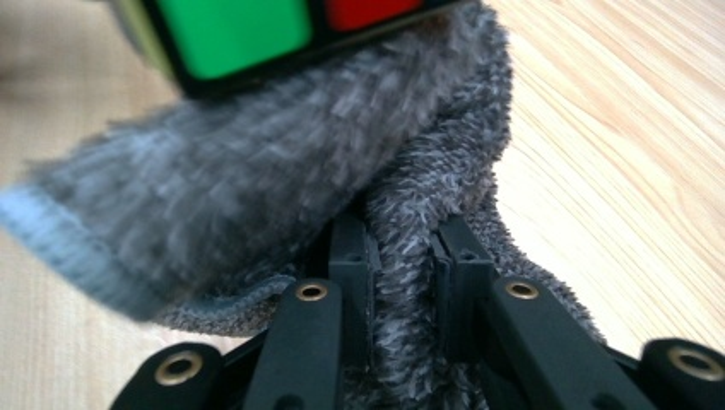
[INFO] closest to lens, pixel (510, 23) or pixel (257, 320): pixel (257, 320)
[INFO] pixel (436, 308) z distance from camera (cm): 8.3
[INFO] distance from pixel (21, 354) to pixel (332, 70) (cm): 16.4
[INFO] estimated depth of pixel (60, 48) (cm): 23.9
